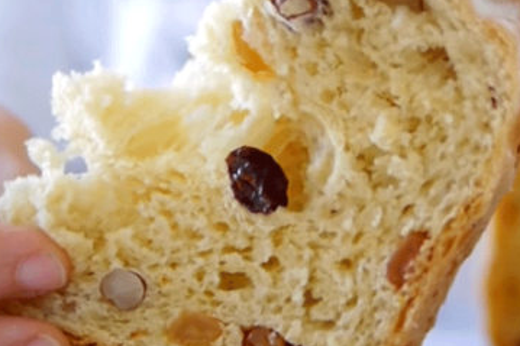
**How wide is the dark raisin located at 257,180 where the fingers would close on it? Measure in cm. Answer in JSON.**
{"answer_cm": 1}

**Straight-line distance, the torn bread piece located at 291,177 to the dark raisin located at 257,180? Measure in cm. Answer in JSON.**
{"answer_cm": 1}

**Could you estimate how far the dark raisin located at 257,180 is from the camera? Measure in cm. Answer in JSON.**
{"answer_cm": 28}

